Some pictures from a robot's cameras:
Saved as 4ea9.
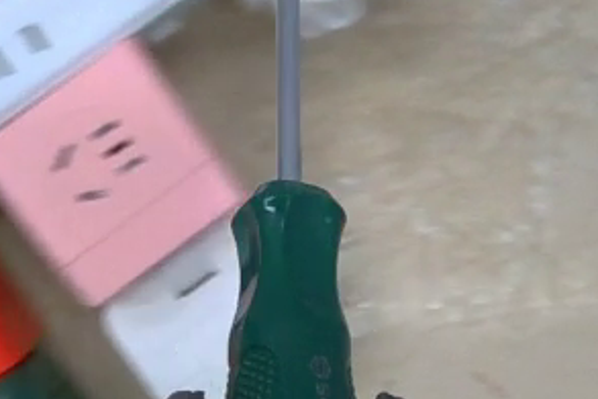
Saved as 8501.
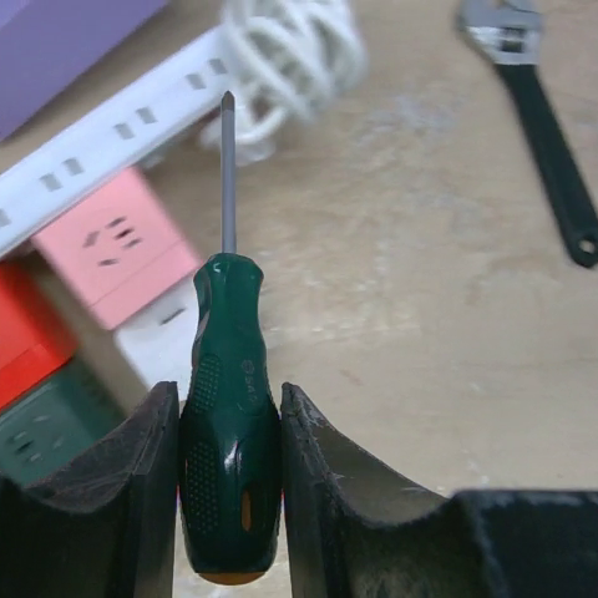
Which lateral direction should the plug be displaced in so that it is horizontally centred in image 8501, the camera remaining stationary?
right
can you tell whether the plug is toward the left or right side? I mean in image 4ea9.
left
